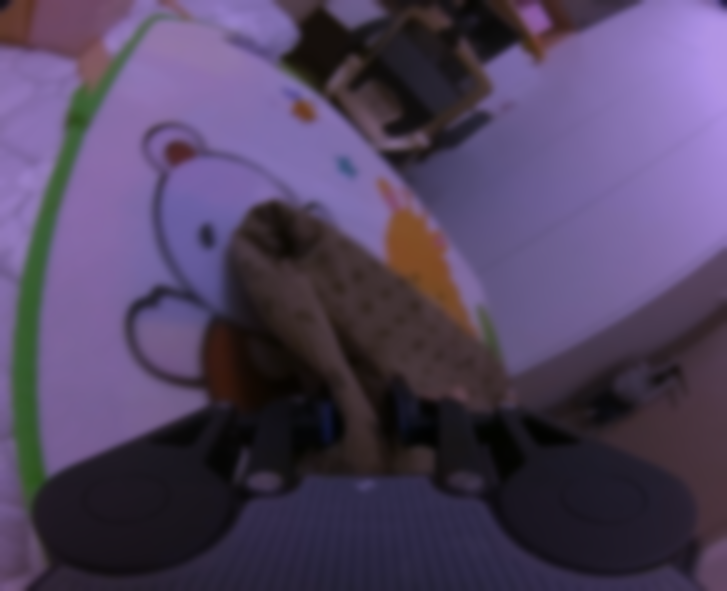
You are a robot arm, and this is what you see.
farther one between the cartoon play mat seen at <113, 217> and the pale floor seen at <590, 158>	The pale floor.
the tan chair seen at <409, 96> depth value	46.0 inches.
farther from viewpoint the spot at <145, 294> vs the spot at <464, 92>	The spot at <464, 92>.
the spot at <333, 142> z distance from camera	17.2 inches.
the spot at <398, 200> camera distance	20.2 inches.
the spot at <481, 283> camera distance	43.5 inches.
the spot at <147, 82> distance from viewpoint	8.3 inches.
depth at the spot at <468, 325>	19.9 inches.
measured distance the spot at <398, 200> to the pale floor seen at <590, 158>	36.5 inches.
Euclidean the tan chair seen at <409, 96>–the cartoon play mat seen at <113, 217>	51.6 inches.
